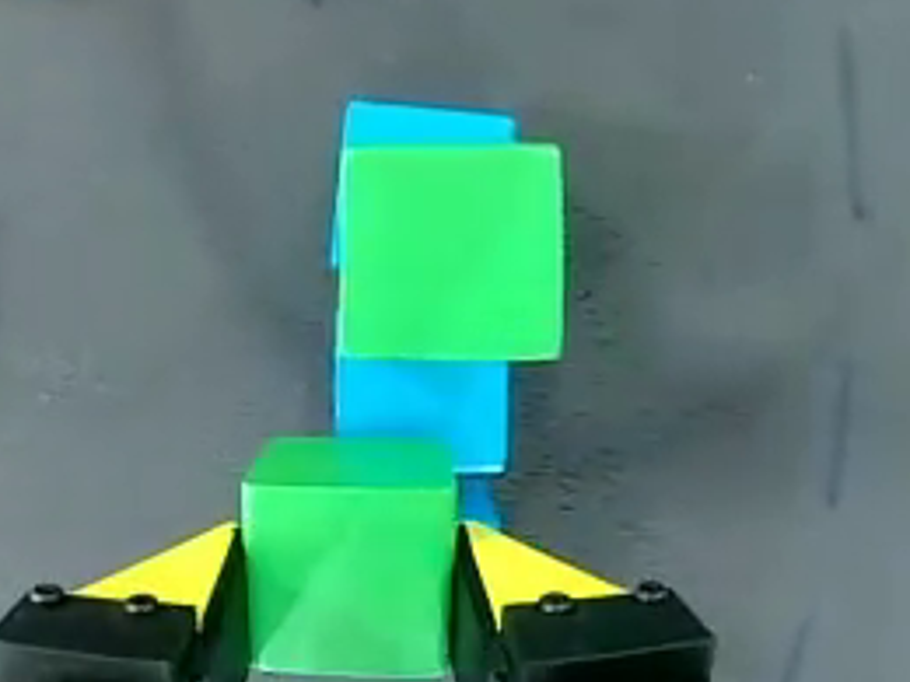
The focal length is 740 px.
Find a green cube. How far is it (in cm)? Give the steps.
Location: (449, 222)
Edges: (344, 251), (561, 251)
Apparent size = 561 - 344 = 217 px
Actual size ≈ 2.9 cm
Depth = focal length × actual size / apparent size = 740 × 2.9 / 217 = 9.9 cm
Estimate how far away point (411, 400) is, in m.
0.125
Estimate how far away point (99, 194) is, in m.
0.161
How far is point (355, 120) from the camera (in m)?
0.127
